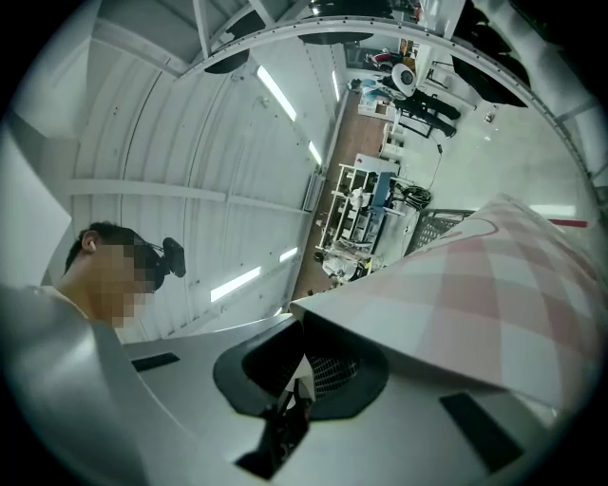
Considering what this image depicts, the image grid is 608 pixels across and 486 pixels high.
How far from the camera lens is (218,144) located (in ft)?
4.535

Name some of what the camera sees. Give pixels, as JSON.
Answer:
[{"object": "checked cloth", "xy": [504, 294]}]

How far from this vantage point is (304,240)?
463.8 centimetres

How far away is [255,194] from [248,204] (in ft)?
0.960

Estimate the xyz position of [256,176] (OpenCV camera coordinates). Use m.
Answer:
(-0.782, -1.132, 2.187)

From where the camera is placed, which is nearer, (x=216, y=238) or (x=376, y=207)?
(x=216, y=238)

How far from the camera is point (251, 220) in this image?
8.075ft

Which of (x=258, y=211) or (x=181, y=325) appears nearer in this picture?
(x=181, y=325)

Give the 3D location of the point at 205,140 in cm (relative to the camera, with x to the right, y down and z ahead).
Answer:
(-110.3, -115.9, 121.3)

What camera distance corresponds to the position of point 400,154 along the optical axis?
3447 mm

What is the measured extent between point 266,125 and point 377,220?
381.0 cm

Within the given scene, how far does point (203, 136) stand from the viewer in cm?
116.6

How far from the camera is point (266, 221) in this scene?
289.5 cm

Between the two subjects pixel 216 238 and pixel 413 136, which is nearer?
pixel 216 238

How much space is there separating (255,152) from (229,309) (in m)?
2.820

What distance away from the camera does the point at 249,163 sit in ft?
6.386

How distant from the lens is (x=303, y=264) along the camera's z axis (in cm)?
477.4

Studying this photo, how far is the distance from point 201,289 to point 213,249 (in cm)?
67.1
